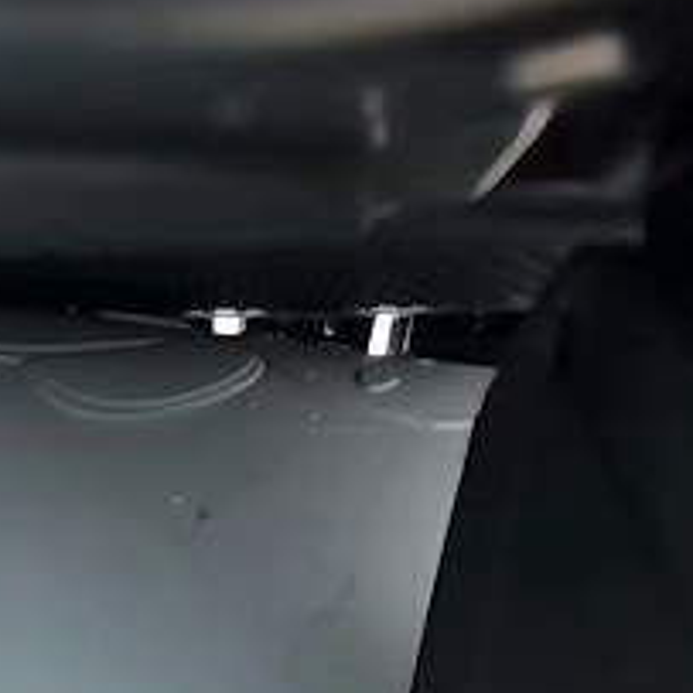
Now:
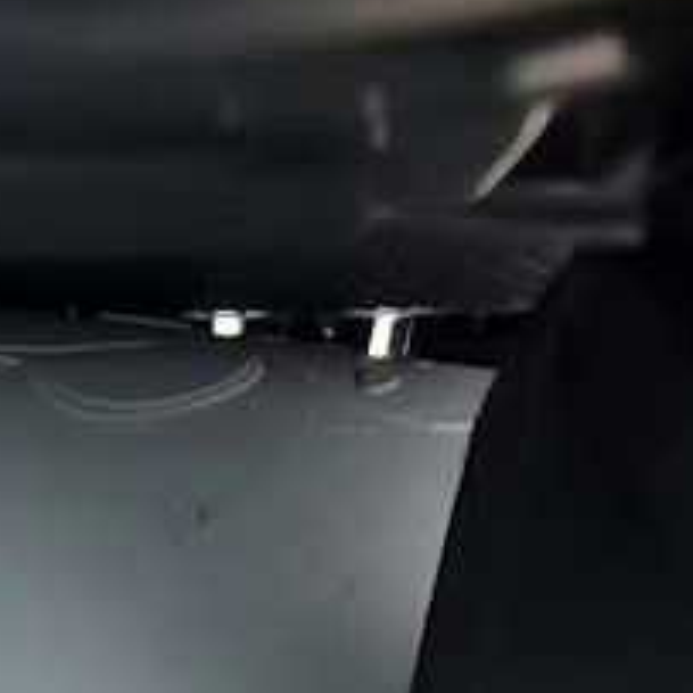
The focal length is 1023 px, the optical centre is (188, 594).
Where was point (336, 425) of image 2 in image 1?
moved
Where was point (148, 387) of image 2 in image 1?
moved
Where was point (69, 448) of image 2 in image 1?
moved
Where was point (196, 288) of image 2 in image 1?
on the gripper
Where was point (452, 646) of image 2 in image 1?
on the gripper
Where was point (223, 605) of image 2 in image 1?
moved
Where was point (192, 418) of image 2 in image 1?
moved
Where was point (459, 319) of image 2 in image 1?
on the gripper
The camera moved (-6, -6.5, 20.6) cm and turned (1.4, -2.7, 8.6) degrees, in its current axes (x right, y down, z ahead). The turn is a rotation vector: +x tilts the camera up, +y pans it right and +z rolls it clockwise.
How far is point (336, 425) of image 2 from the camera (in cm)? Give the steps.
Same point in image 1: it moved, so can't triangulate
Estimated depth ≈ 7.8 cm
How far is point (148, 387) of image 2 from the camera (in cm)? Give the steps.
Same point in image 1: it moved, so can't triangulate
Estimated depth ≈ 7.8 cm
